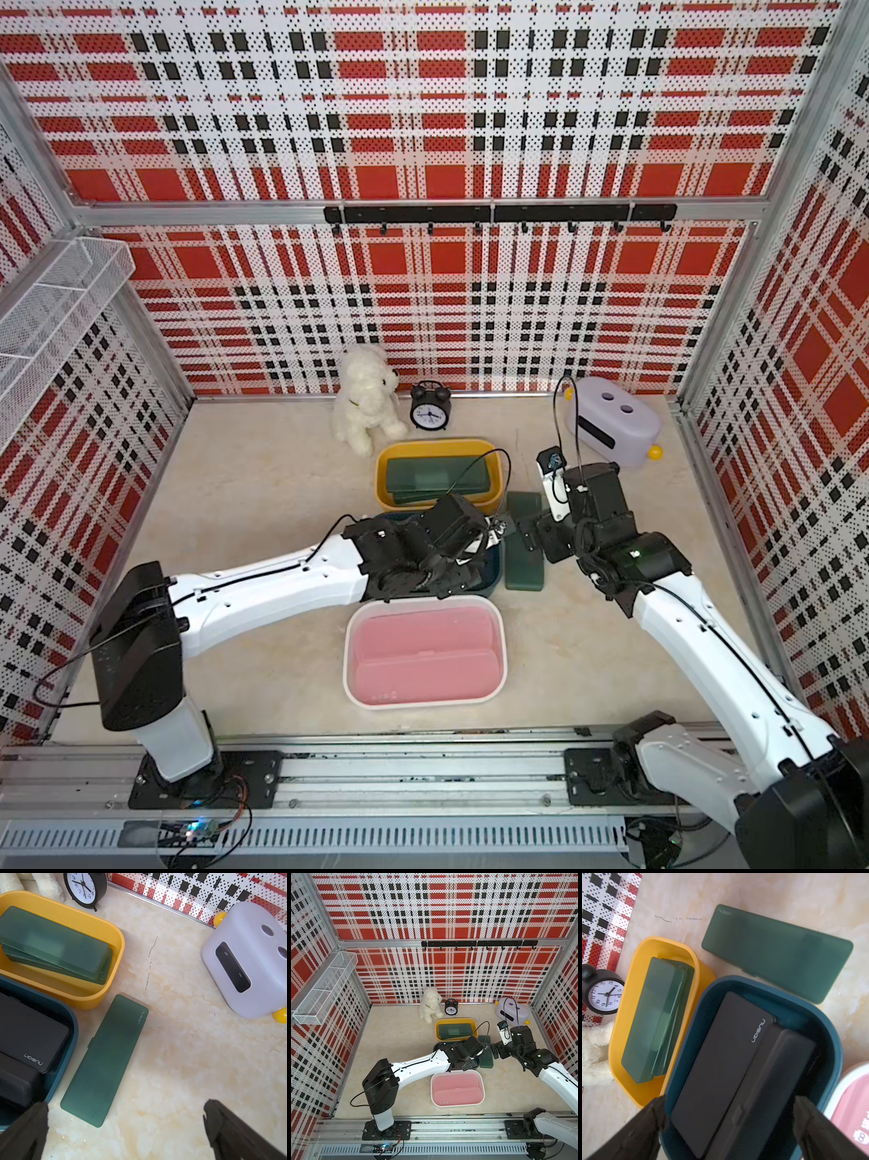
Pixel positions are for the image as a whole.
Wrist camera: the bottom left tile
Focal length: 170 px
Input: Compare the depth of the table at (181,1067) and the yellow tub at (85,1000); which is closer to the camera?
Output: yellow tub
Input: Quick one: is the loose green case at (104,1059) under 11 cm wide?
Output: yep
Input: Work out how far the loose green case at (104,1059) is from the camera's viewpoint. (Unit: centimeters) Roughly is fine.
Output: 28
